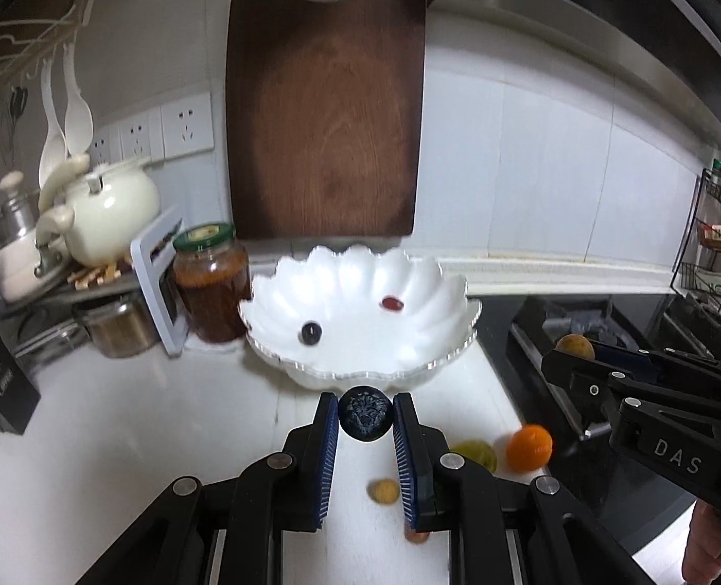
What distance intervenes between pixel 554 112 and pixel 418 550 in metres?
0.626

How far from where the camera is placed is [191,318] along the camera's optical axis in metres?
0.377

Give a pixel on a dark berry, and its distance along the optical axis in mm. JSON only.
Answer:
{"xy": [366, 414], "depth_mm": 112}

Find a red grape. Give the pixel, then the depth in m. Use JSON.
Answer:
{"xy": [392, 304], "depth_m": 0.448}

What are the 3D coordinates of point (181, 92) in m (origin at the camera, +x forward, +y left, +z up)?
(0.346, 0.264, 0.305)

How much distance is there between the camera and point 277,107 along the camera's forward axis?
1.193 feet

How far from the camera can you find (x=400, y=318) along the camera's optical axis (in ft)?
1.431

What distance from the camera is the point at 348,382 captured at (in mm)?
267

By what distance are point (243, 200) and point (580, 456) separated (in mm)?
529

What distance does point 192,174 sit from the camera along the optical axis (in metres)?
0.418

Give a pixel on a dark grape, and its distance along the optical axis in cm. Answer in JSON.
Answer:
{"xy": [311, 332], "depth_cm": 37.7}

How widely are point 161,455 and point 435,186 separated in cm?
51.2

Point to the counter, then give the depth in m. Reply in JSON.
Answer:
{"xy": [111, 435], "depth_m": 0.251}

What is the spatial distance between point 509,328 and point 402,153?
29.3 cm

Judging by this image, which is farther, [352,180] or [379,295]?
[379,295]

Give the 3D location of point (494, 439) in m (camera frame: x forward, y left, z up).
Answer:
(0.271, -0.135, -0.144)

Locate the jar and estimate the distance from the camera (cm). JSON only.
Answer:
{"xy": [212, 286], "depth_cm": 34.4}

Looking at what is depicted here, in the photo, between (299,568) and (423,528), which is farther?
(299,568)

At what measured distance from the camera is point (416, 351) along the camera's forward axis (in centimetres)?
37.8

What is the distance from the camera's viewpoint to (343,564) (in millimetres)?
172

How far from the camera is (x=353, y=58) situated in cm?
33.7

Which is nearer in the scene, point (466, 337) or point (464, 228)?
point (466, 337)
